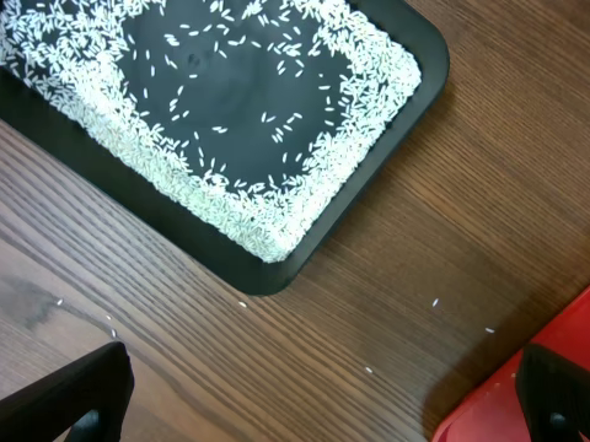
In this picture, how far from the camera is the spot at pixel [287, 418] in meters? Reply in plain English.
The spot at pixel [287, 418] is at a depth of 0.317 meters.
In this picture, how far from the camera is the spot at pixel [391, 102] in meters? Reply in plain English.
The spot at pixel [391, 102] is at a depth of 0.244 meters.
In this picture, how far from the camera is the spot at pixel [325, 409] in meters? Reply in plain English.
The spot at pixel [325, 409] is at a depth of 0.310 meters.
In this picture, how far from the camera is the spot at pixel [467, 174] in meters? Reply in plain English.
The spot at pixel [467, 174] is at a depth of 0.250 meters.
In this picture, how far from the camera is the spot at pixel [205, 70] in meters? Reply in plain English.
The spot at pixel [205, 70] is at a depth of 0.260 meters.
In this picture, how far from the camera is the spot at pixel [359, 365] in meters? Reply in plain English.
The spot at pixel [359, 365] is at a depth of 0.296 meters.
How far off is the spot at pixel [214, 147] from whoever took this picture in meters? Reply in plain English.
The depth of the spot at pixel [214, 147] is 0.270 meters.
